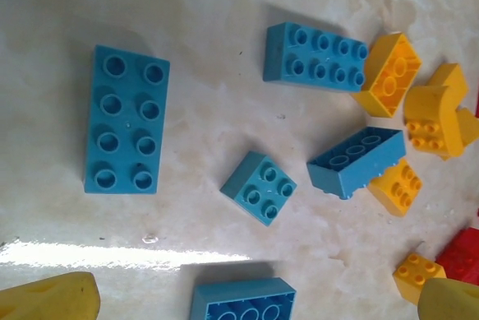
If the small blue brick at [257, 186] slid into the blue lego at [129, 80], which way would the blue lego at [129, 80] get knocked from the camera's view, right or left? -> left
Does dragging the blue lego at [129, 80] rightward take it away from the middle of the image? -> no
